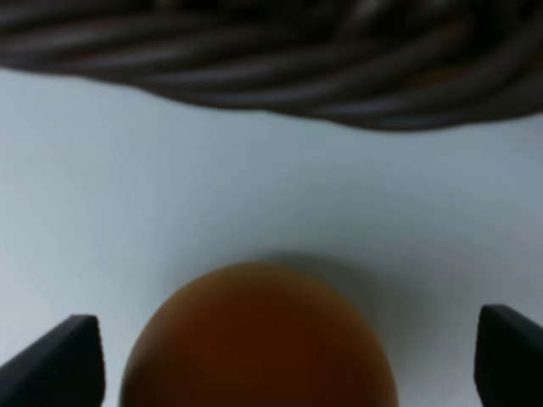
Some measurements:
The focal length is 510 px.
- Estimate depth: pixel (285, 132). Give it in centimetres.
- 15.5 centimeters.
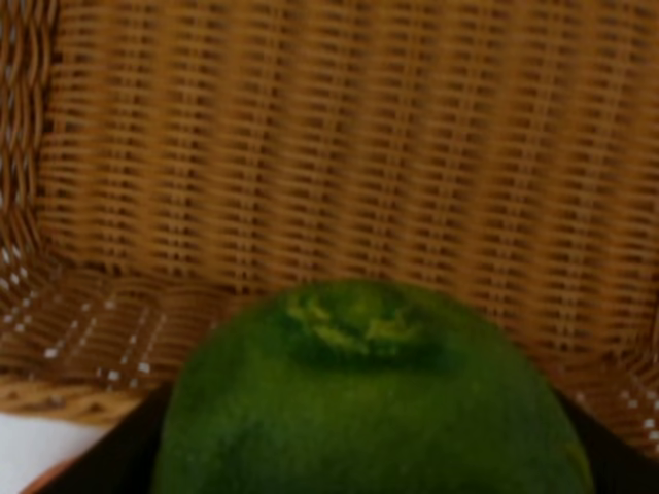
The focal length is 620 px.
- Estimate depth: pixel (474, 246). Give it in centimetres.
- 22.5 centimeters.
